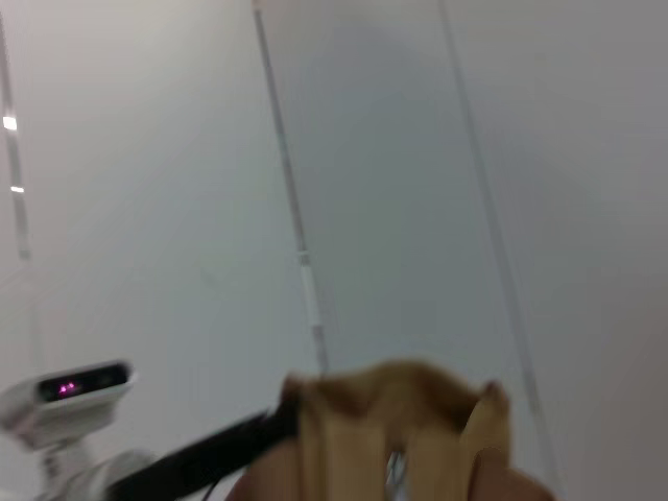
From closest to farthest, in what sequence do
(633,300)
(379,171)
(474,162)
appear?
1. (633,300)
2. (474,162)
3. (379,171)

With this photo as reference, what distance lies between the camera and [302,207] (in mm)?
1039

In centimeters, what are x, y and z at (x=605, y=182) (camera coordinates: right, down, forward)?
(26.1, -6.9, 62.8)

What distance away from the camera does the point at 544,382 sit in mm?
685

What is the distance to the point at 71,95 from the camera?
92.7 cm

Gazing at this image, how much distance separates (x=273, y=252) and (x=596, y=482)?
1.865ft

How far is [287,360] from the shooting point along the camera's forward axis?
38.66 inches

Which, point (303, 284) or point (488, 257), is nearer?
point (488, 257)

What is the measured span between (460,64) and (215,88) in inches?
18.02

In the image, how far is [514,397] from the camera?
2.322 ft

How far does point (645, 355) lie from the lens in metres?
0.61

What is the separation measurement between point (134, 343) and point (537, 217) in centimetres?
55.9

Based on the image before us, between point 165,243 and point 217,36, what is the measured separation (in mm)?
374

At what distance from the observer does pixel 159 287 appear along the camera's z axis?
0.91 metres

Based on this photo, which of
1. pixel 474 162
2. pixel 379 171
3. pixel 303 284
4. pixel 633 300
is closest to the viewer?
pixel 633 300

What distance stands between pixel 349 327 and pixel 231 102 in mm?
419

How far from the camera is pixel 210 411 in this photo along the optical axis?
2.980ft

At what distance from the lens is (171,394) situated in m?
0.89

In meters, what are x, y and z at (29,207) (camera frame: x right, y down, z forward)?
(-0.420, -0.061, 0.862)

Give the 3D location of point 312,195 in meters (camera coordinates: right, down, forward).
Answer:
(-0.046, -0.090, 1.010)

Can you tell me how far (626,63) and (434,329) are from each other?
0.37 meters

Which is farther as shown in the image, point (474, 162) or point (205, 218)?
point (205, 218)

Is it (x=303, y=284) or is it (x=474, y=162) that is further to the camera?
(x=303, y=284)
